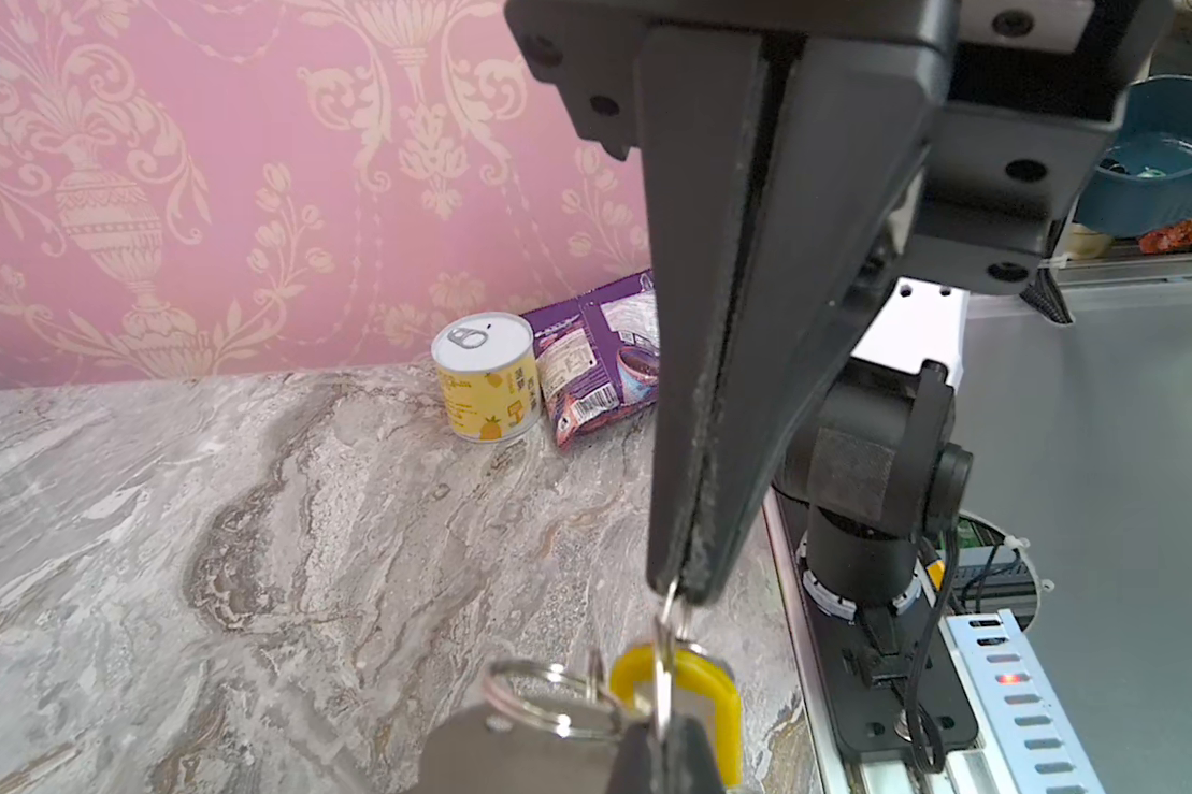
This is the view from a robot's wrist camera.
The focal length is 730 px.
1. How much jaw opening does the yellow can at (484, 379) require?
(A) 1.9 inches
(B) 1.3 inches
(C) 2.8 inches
C
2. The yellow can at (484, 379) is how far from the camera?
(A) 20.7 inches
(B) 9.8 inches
A
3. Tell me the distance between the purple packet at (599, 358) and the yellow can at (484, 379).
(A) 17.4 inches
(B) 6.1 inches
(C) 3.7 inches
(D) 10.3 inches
C
